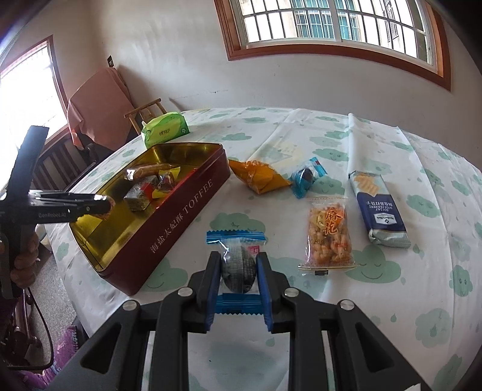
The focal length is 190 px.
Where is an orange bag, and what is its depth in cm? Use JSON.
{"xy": [256, 174], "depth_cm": 23.0}
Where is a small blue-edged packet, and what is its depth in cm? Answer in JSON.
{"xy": [303, 178], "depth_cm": 22.3}
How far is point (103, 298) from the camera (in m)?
0.161
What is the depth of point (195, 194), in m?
0.226
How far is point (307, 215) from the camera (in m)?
0.205
